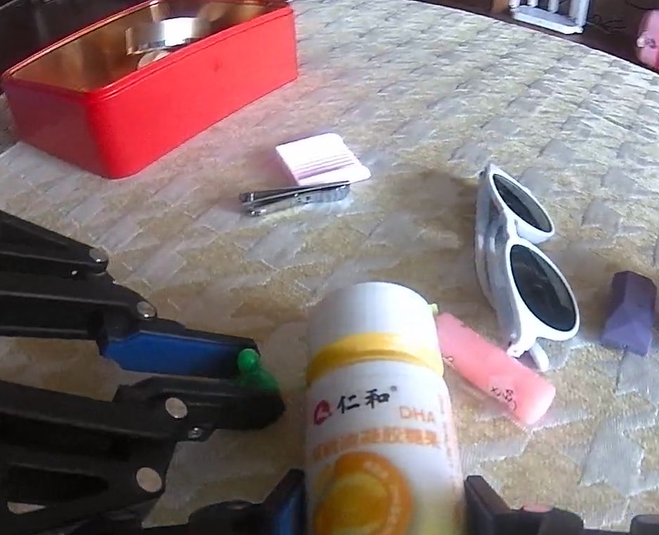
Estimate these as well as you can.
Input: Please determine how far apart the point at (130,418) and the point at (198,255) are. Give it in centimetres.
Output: In the real scene, the point at (130,418) and the point at (198,255) are separated by 13.3 cm, point to point.
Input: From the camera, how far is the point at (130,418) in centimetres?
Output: The camera sees the point at (130,418) at a depth of 12.4 cm.
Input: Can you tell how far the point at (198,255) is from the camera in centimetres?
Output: From the look of it, the point at (198,255) is 24.9 cm from the camera.
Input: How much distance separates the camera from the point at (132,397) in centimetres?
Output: The z-distance from the camera to the point at (132,397) is 13.3 cm.
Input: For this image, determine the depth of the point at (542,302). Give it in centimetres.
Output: The distance between the lens and the point at (542,302) is 19.4 cm.
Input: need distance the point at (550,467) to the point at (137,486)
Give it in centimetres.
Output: The point at (550,467) and the point at (137,486) sit about 13.2 cm from each other.
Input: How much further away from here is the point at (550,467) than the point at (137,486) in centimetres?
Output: Subtracting the depth of the point at (137,486) from that of the point at (550,467) gives 4.8 cm.
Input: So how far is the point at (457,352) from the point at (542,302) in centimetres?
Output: Measured point to point, the point at (457,352) and the point at (542,302) are 4.3 cm apart.
